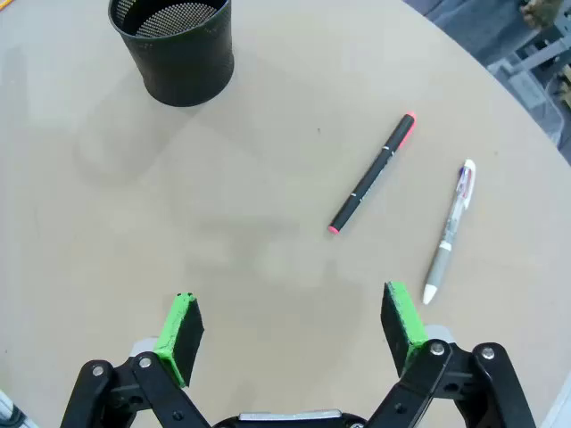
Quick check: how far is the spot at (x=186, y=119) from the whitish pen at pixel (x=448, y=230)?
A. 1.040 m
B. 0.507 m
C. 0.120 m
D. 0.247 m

D

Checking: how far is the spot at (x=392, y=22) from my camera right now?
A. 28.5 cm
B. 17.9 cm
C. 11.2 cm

A

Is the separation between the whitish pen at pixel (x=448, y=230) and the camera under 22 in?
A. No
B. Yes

B

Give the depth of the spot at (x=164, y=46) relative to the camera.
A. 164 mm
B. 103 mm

A

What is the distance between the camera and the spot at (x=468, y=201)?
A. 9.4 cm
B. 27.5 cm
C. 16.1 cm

B

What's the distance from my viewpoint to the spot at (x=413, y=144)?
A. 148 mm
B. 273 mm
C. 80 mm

B

